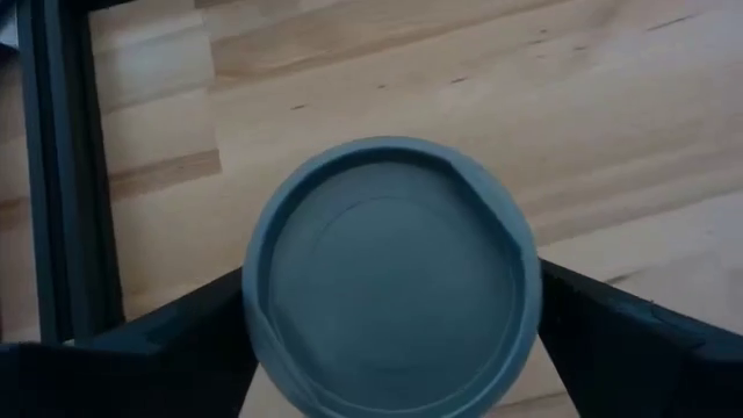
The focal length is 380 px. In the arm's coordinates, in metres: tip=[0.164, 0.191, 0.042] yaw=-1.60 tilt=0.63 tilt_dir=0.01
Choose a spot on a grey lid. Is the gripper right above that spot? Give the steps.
Grey lid: pixel (392, 282)
Where the gripper would land: (409, 278)
Error right in the image ≈ -0.005 m
Error up in the image ≈ -0.004 m
Image right, in the arm's axes = (cos(yaw), sin(yaw)) = (cos(-1.60), sin(-1.60)) = (-0.029, -1.000)
Image up, in the arm's axes = (-sin(yaw), cos(yaw)) = (1.000, -0.029)
Move = error right × image right + error up × image up = -0.005 × (-0.029, -1.000) + (-0.004) × (1.000, -0.029) = (-0.004, 0.005) m
New position = tip + move = (0.164, 0.191) + (-0.004, 0.005) = (0.160, 0.196) m
Length of the move = √((-0.004)² + 0.005²) = 0.006 m
Lined up (within 0.02 m)? 0.006 < 0.02, so yes
